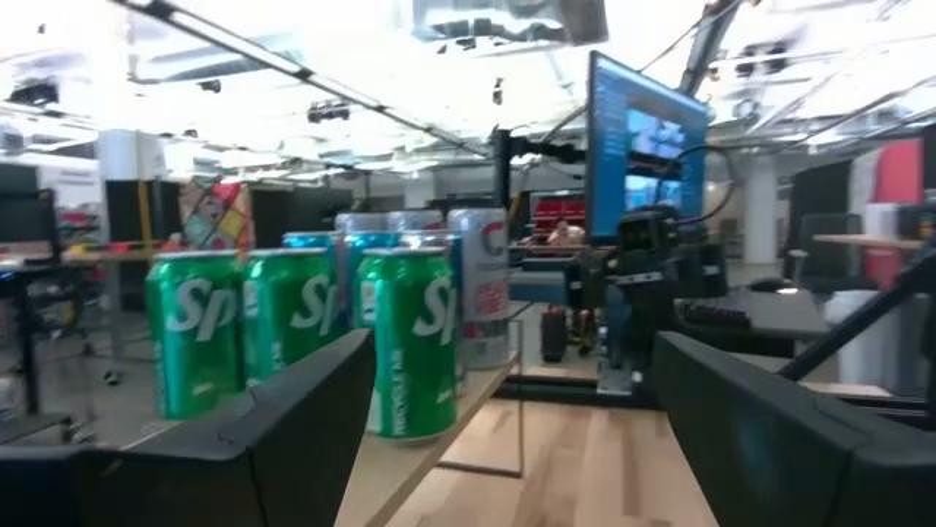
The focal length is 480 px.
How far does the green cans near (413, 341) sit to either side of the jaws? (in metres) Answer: Just about 0.046 m left.
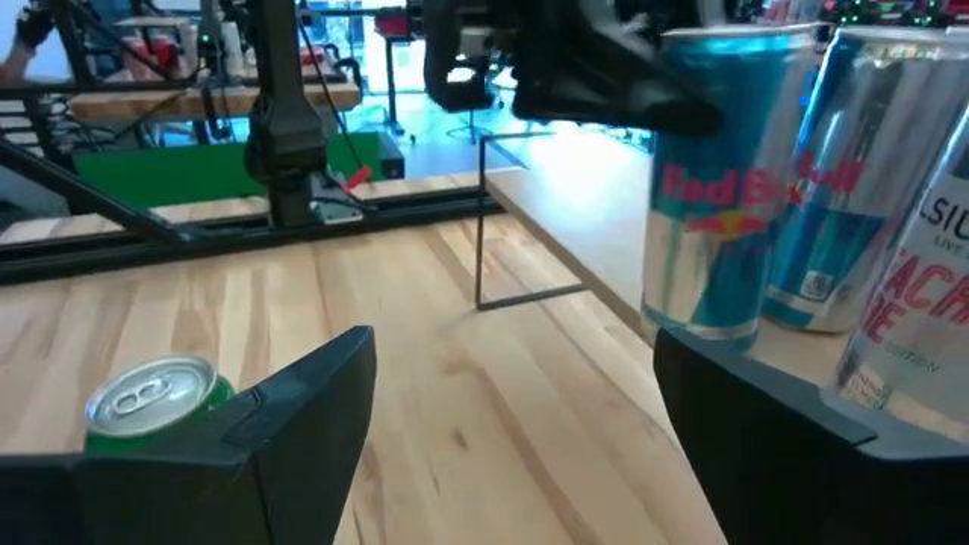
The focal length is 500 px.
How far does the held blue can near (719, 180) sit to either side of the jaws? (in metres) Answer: Just about 0.079 m right.
